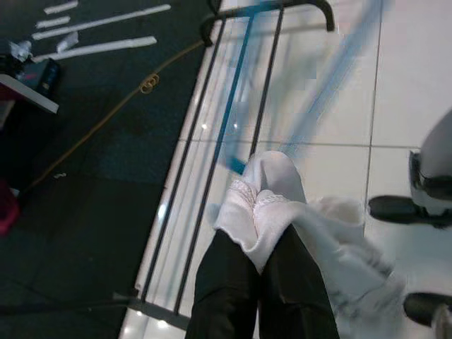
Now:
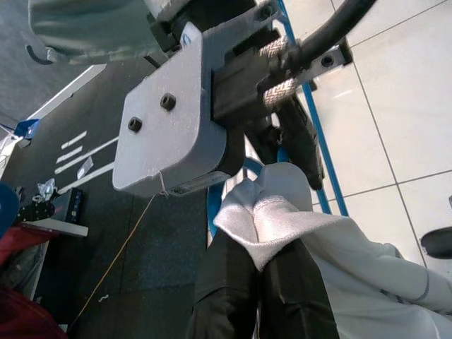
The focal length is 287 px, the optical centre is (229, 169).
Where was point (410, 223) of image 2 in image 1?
[367, 184]
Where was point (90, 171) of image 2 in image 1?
[72, 48]
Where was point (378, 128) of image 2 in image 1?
[375, 88]
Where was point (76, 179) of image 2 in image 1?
[56, 52]
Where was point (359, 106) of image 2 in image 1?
[367, 62]
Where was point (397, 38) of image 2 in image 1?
out of view
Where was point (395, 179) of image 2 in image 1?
[370, 141]
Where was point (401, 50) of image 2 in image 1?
[433, 15]
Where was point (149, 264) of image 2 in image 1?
[112, 156]
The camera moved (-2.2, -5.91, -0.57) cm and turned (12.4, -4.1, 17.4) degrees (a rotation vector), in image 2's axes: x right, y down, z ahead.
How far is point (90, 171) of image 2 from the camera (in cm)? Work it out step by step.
Match in image 1: (72, 48)
Lens distortion: small
With the camera's turn undone = (72, 48) rotated by (-12.4, 4.1, -17.4) degrees = (87, 162)
Parallax in y = 162 - 171 = -9 px, too small to triangulate
Depth by eye: about 168.6 cm
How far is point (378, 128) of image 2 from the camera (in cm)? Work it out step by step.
Match in image 1: (375, 88)
Lens distortion: small
With the camera's turn undone = (375, 88) rotated by (-12.4, 4.1, -17.4) degrees = (371, 108)
Parallax in y = 108 - 128 = -20 px
Pixels from centre = 108 - 169 = -61 px
Depth = (focal length * move down - pixels from centre * move ahead) / parallax = (287 * (-5.91) - (-61) * (-0.57)) / (-20) = (-1696.17 - 34.77) / (-20) = -1730.94 / (-20) = 86.5 cm
